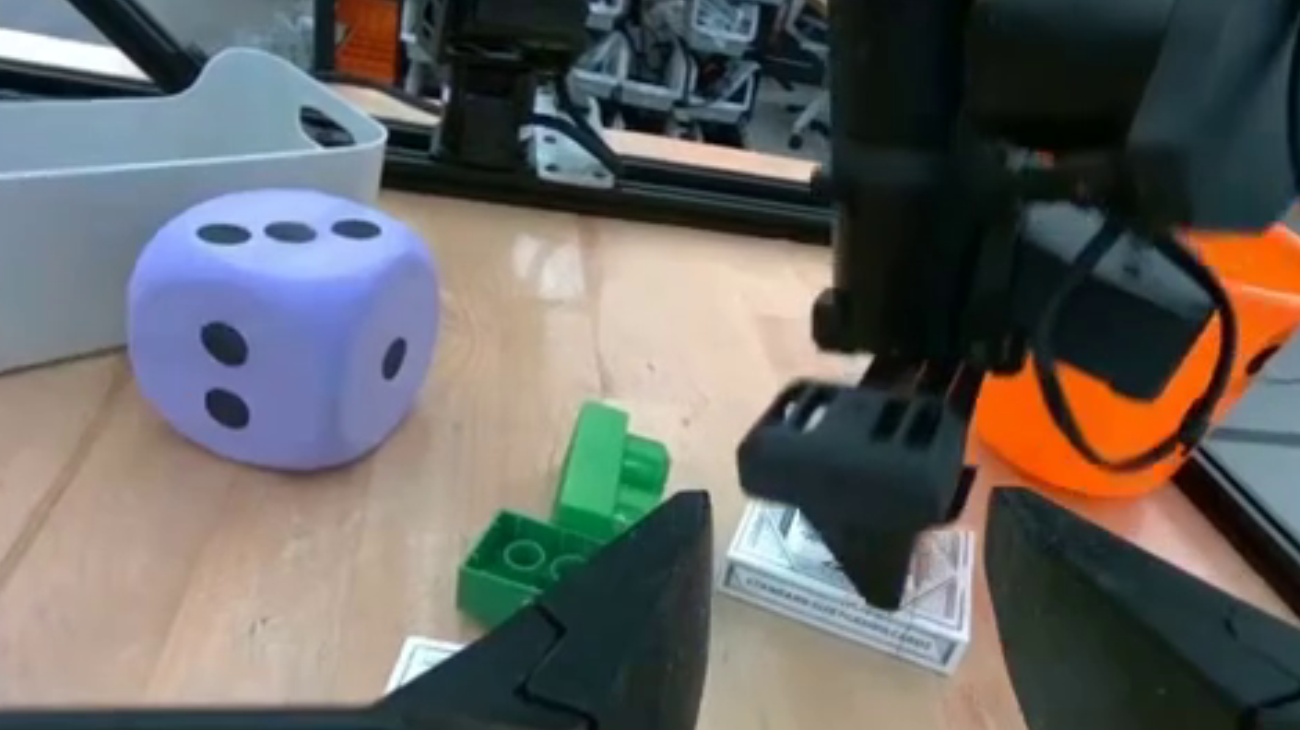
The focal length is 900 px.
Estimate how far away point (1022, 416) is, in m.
0.426
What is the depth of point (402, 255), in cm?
32.8
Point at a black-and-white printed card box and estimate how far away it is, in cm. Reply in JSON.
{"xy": [784, 573], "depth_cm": 32.0}
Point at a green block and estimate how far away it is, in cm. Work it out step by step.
Position in the image: (524, 557)
Edges: (456, 599), (552, 529)
Span in the image = √((552 − 456)² + (599 − 529)²) = 119 px
True span ≈ 3.7 cm
Distance from the camera = focal length × true span ÷ span in the image = 900 × 3.7 ÷ 119 = 28.0 cm
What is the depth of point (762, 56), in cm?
214.6
